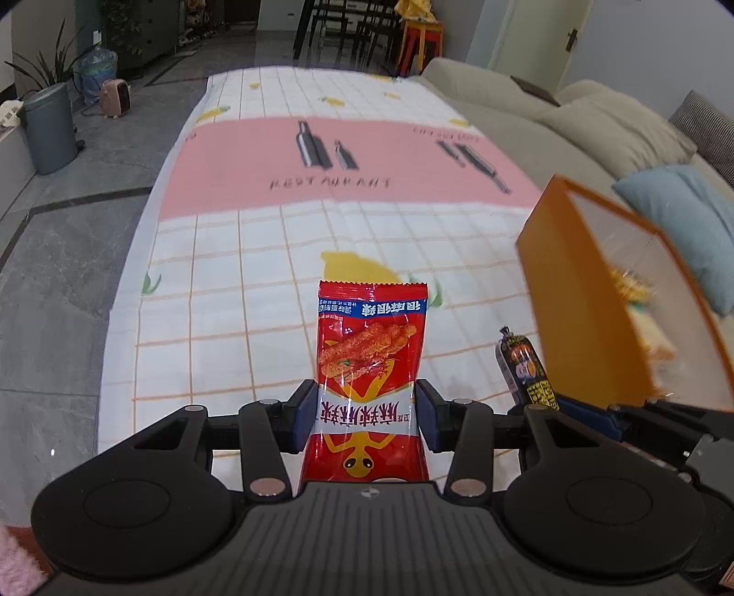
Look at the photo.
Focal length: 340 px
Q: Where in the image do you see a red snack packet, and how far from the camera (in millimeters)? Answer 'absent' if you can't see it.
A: (370,362), 155 millimeters
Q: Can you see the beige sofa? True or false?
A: True.
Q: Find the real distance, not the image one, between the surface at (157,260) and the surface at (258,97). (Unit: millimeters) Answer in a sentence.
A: My estimate is 510 millimeters.
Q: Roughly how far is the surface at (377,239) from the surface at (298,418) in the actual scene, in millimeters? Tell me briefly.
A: Somewhere around 287 millimeters.
